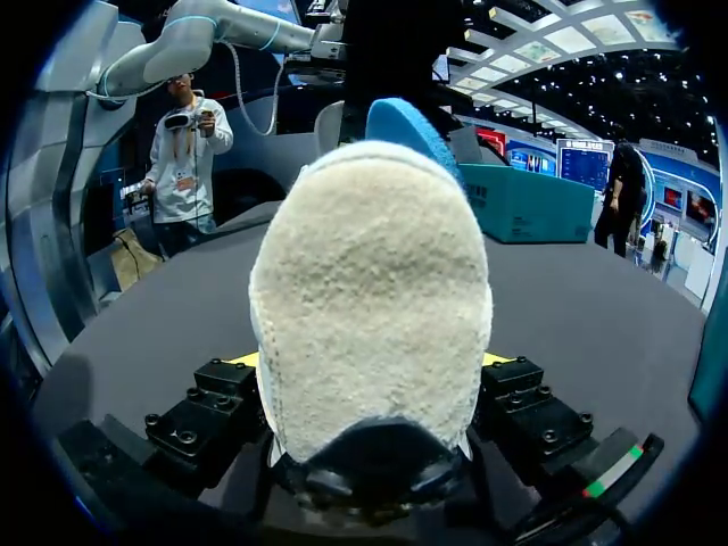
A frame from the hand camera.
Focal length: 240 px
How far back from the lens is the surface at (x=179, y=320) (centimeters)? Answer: About 17.9 cm.
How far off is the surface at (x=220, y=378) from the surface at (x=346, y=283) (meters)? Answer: Best guess: 0.059 m.
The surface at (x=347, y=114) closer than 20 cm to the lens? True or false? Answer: True.
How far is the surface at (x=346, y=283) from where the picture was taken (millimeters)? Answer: 51 mm from the camera.
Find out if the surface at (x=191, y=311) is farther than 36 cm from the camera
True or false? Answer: False.
